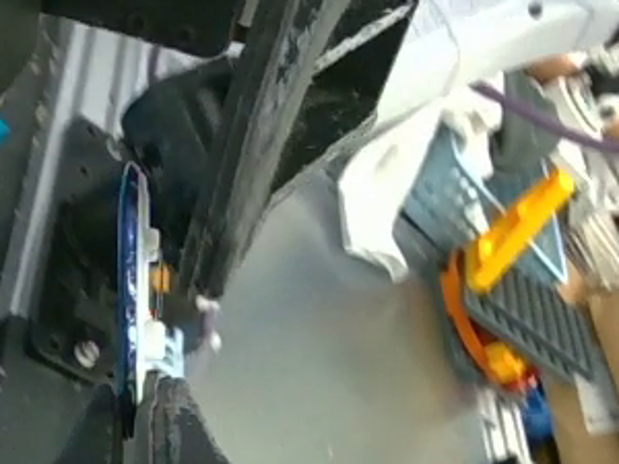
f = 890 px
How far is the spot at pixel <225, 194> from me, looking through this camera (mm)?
Roughly 129 millimetres

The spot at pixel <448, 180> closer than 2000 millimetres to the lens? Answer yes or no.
Yes

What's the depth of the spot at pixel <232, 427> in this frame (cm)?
Roughly 57.8 centimetres

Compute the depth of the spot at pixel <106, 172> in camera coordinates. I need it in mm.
Roughly 583 millimetres

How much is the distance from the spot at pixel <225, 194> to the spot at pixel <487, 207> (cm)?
Roughly 85.7 centimetres

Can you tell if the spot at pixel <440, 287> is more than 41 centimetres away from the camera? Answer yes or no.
Yes

